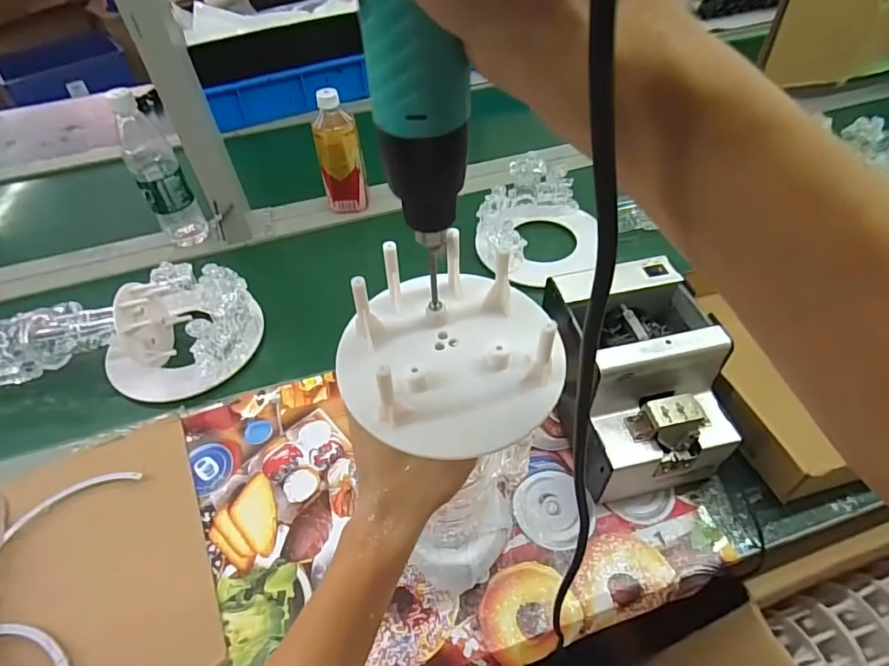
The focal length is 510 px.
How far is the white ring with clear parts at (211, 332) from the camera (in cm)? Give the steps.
Edge pixels: (112, 336), (263, 335)
Real span ≈ 18.8 cm
Span in the image = √((263 − 112)² + (336 − 335)²) = 151 px
Distance = focal length × real span ÷ span in the image = 510 × 18.8 ÷ 151 = 63.5 cm
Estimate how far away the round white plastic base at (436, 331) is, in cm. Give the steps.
Edge pixels: (452, 228), (452, 461)
Real span ≈ 10.7 cm
Span in the image = 461 − 228 = 233 px
Distance = focal length × real span ÷ span in the image = 510 × 10.7 ÷ 233 = 23.4 cm
